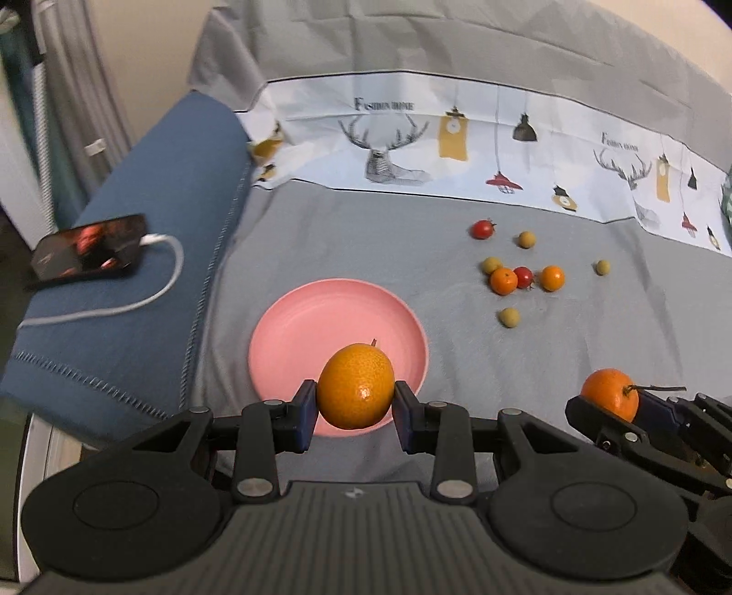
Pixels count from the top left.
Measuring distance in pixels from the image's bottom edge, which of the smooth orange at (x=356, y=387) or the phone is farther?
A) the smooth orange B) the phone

B

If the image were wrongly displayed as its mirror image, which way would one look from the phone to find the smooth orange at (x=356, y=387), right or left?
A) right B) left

B

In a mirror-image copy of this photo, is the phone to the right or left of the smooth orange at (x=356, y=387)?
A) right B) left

A

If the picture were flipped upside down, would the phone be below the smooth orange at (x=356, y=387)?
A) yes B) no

A

